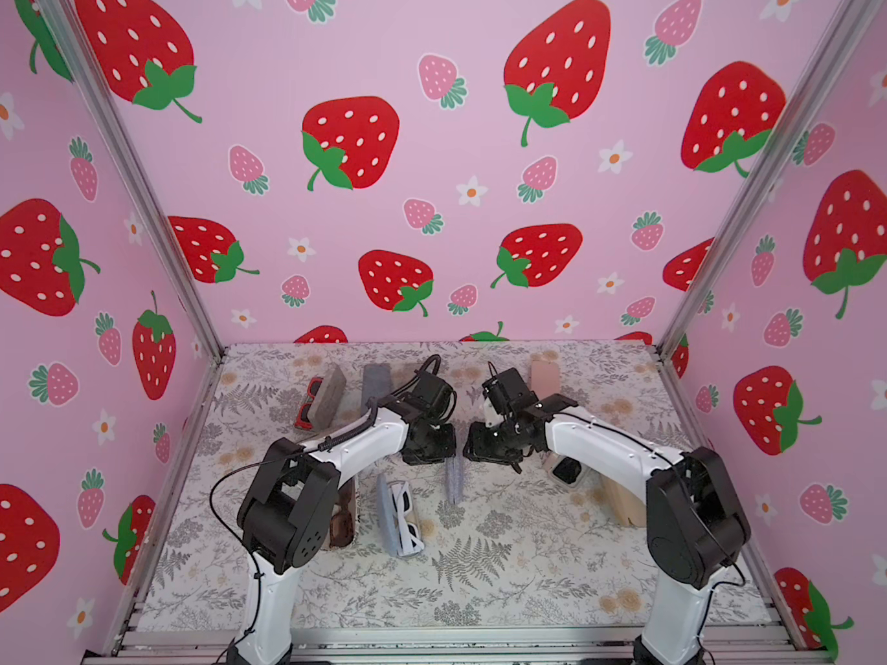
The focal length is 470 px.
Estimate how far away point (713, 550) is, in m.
0.508
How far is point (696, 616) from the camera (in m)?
0.581
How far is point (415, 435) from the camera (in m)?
0.722
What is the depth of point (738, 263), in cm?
100.9
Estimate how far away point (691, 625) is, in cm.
58.8
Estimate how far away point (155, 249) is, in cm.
99.6
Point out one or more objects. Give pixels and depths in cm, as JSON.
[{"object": "grey case with red glasses", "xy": [324, 398], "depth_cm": 104.4}]
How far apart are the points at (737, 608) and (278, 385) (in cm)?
104.2
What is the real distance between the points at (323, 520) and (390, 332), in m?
0.755
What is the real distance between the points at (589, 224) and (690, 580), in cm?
76.6
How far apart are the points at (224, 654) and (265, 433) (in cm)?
50.6
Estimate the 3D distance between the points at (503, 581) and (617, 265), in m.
0.748
